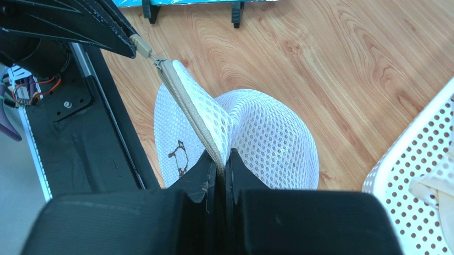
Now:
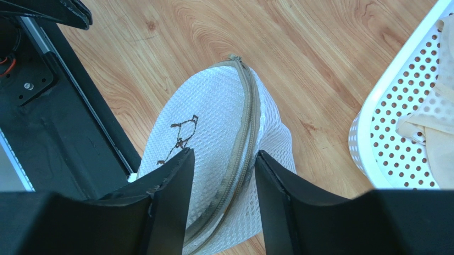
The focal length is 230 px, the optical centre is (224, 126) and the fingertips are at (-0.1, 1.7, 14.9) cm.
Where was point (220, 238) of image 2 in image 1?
out of view
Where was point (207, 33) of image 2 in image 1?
[236, 76]
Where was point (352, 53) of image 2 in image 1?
[368, 110]
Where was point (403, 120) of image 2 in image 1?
[416, 181]
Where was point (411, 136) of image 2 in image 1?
[424, 198]
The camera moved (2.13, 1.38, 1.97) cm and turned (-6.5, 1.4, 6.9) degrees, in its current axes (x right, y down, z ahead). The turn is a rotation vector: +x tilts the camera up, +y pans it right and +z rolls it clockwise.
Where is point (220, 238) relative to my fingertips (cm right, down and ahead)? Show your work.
Same point in image 1: out of view, so can't triangulate
Depth by eye ≈ 15.3 cm
Right of the camera = (x - centre x) · depth / focal length = (220 - 224) · 15.3 / 230 = -0.3 cm
Down from the camera = (y - centre y) · depth / focal length = (238 - 126) · 15.3 / 230 = 7.5 cm
From the fingertips = (right, down, depth) - fingertips = (-0.3, 7.5, 15.3) - (-0.1, 1.7, 14.9) = (-0.2, 5.8, 0.4) cm
Would the fingertips close on that exact spot? no
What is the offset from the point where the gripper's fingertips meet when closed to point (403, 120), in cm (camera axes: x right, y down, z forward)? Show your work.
Same point in image 1: (416, 181)
Lens distortion: small
With the camera's turn undone = (416, 181) rotated by (6.5, -1.4, -6.9) degrees = (407, 131)
Shift in y = 131 - 120 = 11 px
Pixels from centre = 131 - 126 = 5 px
Depth = (focal length · move down - pixels from centre · move ahead) / shift = (230 · 1.38 - 5 · 1.97) / 11 = (317.4 - 9.85) / 11 = 307.55 / 11 = 28.0 cm
Right of the camera ≈ 22.2 cm
Down from the camera ≈ -0.7 cm
From the fingertips = (right, down, depth) - fingertips = (22.2, -0.7, 28.0) - (-0.1, 1.7, 14.9) = (22.3, -2.4, 13.1) cm
Would the fingertips close on that exact spot? no
